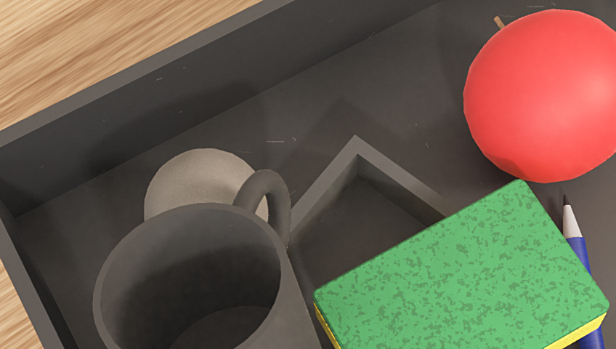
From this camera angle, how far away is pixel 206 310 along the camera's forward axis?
1.717 ft

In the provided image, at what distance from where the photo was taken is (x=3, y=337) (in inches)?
22.16

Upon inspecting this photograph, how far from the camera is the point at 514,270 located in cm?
50.3

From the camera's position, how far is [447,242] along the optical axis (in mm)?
510

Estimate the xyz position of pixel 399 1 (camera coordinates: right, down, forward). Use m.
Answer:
(0.045, -0.086, 0.596)

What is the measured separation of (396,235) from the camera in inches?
22.46

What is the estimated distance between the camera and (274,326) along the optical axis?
1.424 feet

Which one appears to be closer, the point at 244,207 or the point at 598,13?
the point at 244,207

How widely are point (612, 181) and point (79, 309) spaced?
0.857 ft

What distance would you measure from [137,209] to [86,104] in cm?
7.6

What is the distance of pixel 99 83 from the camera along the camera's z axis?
0.527 meters

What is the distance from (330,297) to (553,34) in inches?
5.88

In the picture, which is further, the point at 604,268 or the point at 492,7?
the point at 492,7

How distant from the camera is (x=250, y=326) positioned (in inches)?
20.39

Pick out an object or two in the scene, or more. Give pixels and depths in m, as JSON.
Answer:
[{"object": "mug", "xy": [207, 278], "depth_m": 0.507}]

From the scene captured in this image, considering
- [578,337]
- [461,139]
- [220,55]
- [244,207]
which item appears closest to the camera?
[244,207]

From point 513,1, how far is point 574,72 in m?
0.114

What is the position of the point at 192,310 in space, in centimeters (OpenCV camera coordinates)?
(-4.9, 5.8, 51.8)
